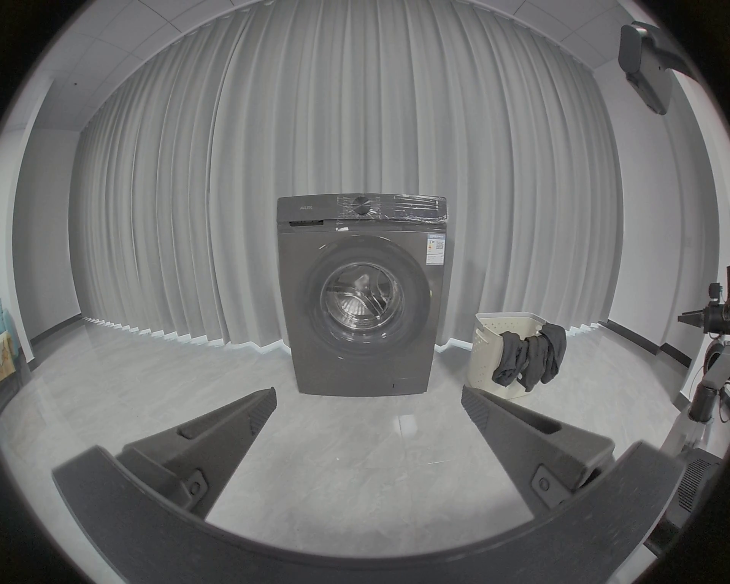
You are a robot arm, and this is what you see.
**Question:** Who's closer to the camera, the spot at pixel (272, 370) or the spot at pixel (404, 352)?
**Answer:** The spot at pixel (404, 352).

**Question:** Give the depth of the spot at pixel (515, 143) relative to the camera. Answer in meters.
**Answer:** Approximately 0.86 metres.

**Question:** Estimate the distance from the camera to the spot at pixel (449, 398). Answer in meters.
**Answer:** Approximately 0.82 metres.

